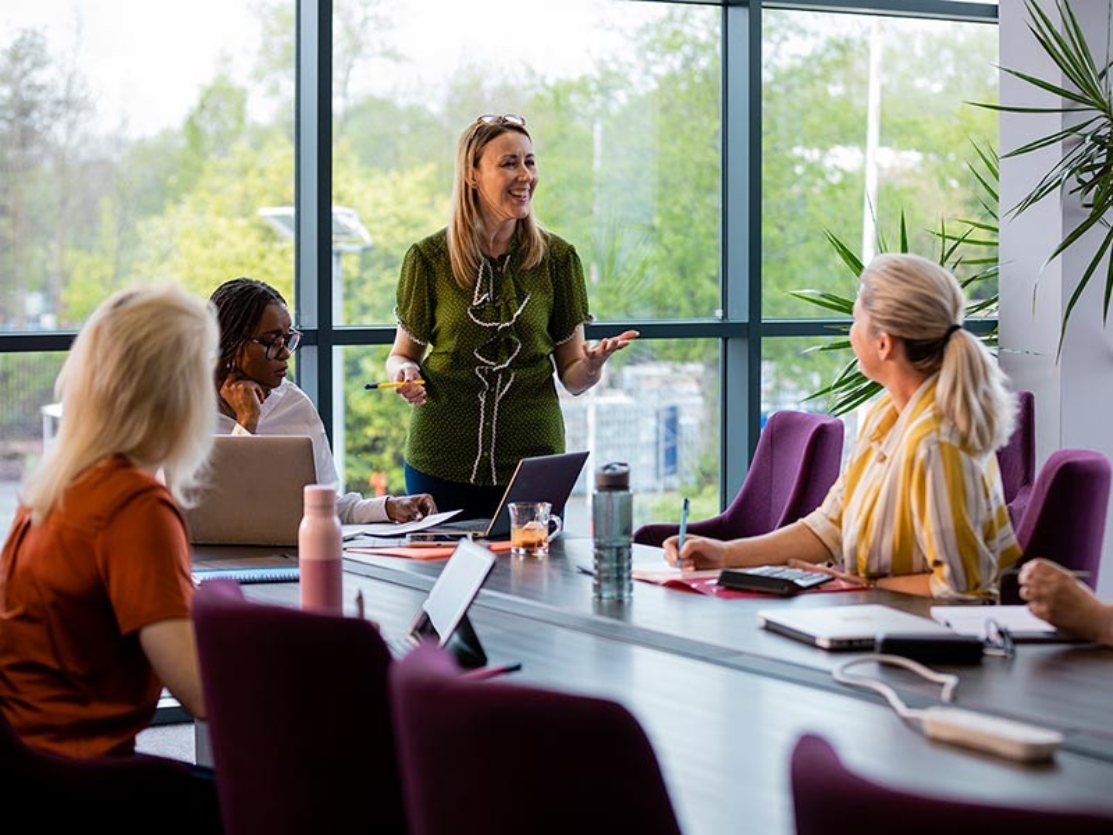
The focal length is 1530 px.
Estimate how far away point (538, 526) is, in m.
3.50
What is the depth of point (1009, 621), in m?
2.57
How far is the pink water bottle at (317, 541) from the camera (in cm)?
254.1
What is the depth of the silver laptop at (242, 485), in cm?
355.7
